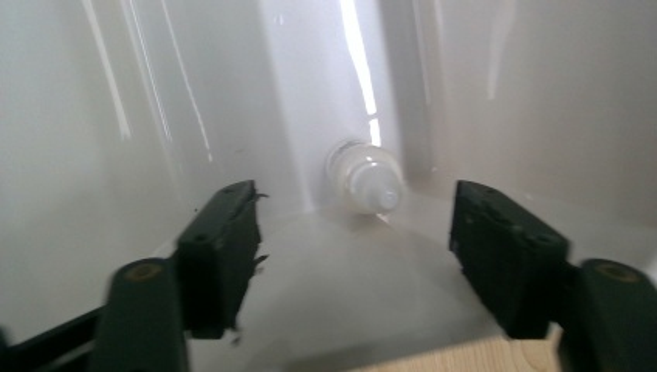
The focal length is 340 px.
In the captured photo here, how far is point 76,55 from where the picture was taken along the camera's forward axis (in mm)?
170

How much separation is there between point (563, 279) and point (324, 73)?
148 millimetres

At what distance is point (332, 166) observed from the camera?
18.8cm

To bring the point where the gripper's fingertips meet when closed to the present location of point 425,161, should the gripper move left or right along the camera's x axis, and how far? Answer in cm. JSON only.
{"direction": "right", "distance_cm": 4.7}

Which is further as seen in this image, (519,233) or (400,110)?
(400,110)

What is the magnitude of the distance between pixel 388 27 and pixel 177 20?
11.0cm

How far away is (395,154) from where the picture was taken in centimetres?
19.2

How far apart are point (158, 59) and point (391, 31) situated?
0.124m

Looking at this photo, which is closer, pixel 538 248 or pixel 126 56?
pixel 538 248

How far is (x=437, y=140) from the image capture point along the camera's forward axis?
19.2cm

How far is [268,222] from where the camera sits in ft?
0.629

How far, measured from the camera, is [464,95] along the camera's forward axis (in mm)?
184

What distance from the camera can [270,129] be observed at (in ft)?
0.608

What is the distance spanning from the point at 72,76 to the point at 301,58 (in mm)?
118

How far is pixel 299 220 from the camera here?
190 millimetres

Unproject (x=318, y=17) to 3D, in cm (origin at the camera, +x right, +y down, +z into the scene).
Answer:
(-0.5, -8.9, 17.7)

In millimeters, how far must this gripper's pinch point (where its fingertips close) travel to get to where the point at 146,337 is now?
73

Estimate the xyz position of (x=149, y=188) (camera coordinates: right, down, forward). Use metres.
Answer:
(-0.098, 0.001, 0.185)

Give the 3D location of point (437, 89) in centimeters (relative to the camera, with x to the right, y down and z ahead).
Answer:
(6.1, -5.4, 18.7)

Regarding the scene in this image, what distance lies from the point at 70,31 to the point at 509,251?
0.213 metres

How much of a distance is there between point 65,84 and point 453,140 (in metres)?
0.208

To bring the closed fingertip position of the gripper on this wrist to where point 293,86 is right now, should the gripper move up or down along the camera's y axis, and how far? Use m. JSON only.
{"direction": "up", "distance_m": 0.060}

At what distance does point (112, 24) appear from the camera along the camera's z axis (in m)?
0.170

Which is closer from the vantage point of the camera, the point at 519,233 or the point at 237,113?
the point at 519,233

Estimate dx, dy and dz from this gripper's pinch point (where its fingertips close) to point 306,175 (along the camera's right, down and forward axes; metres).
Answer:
(-0.021, -0.012, 0.079)
